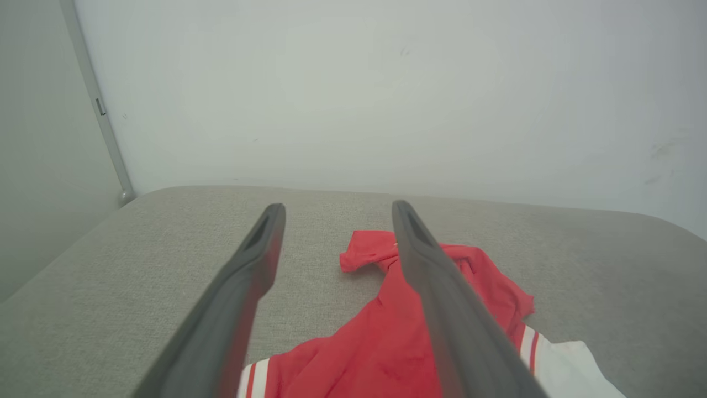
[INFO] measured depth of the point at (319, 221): 41 cm.
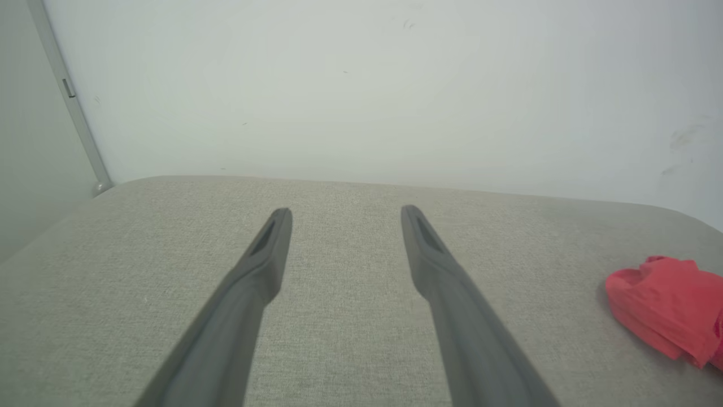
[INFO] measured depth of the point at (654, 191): 70 cm.
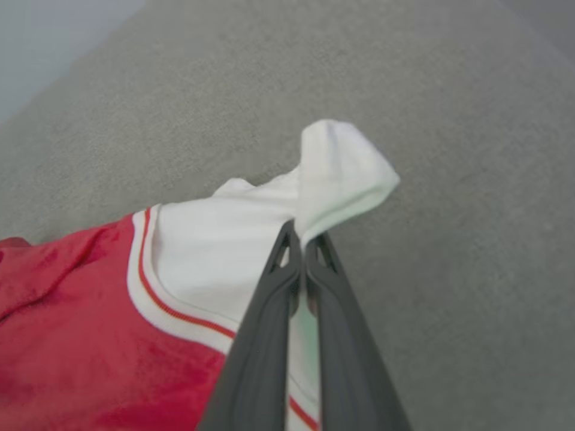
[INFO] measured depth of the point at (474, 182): 15 cm.
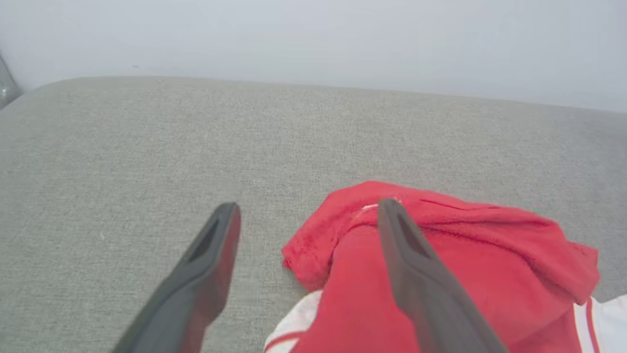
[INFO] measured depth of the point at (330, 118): 40 cm.
